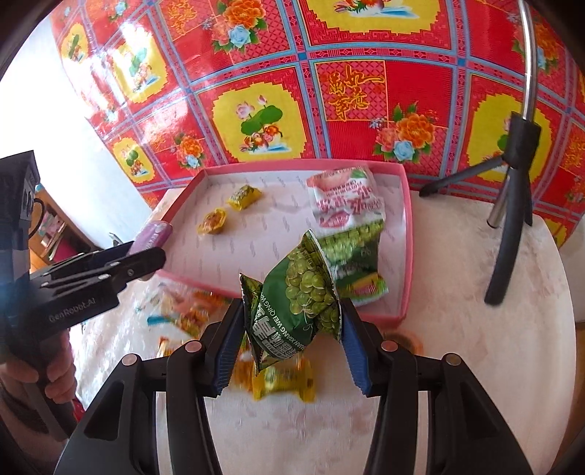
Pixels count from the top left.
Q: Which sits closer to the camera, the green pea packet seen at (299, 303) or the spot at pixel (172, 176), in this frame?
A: The green pea packet seen at (299, 303).
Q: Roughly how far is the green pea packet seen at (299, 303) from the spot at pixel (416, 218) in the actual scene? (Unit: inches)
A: 7 in.
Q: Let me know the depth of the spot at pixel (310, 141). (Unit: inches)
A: 9 in.
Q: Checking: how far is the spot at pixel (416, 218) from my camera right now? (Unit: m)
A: 0.21 m.
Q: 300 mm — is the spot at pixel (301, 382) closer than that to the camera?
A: Yes.
